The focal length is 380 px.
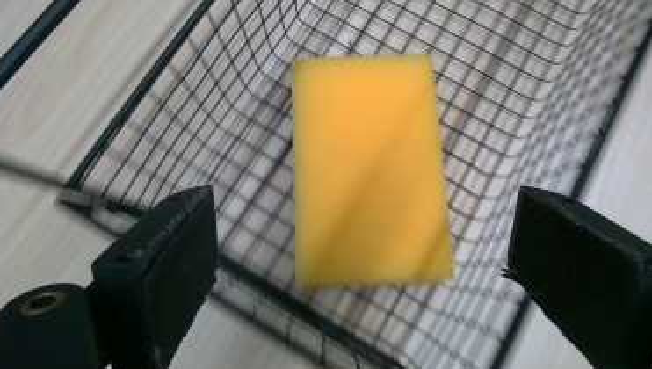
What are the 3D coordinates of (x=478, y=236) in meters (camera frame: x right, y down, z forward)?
(0.080, 0.027, 0.199)

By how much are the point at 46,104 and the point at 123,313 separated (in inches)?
7.94

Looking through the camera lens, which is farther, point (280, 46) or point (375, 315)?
point (280, 46)

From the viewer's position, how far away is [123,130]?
20.7 centimetres

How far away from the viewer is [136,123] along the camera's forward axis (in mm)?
208

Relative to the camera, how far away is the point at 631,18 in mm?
225

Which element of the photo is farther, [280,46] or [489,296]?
[280,46]

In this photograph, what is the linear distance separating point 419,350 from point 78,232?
183mm

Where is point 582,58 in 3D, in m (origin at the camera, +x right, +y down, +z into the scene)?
(0.150, -0.074, 0.219)

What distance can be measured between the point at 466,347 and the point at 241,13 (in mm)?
219

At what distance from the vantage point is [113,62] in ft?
0.710

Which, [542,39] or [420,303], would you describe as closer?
[420,303]

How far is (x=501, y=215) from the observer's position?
0.201 meters

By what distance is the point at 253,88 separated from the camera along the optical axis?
213mm

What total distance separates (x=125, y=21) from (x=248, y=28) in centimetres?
7.2

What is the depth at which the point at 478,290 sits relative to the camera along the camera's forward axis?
7.61 inches

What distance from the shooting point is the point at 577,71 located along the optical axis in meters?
0.217

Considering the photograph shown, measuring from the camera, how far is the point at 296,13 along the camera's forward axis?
0.220 metres

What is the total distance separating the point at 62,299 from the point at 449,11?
0.234 metres

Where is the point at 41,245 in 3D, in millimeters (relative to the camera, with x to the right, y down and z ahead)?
(-146, 31, 196)

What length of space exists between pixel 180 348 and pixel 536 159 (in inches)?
8.28
